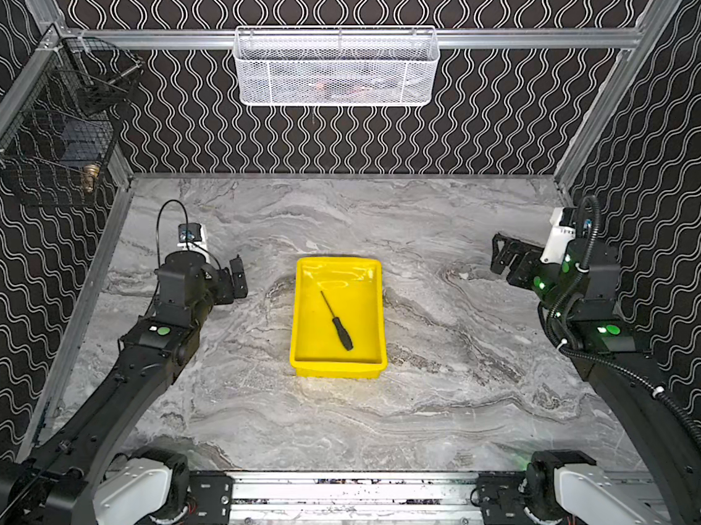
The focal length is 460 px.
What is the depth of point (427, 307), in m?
0.992
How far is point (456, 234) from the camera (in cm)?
110.9
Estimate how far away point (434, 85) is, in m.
0.929
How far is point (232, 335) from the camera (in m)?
0.947
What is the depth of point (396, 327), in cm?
95.9
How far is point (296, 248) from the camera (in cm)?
108.3
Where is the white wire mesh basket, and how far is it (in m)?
(406, 73), 0.878 m
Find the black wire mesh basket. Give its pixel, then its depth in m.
(55, 129), 0.961 m
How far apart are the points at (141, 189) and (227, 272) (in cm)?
58.6
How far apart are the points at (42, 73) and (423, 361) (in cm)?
90.7
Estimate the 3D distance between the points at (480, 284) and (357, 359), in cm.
33.0
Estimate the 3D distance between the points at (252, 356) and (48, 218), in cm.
49.8
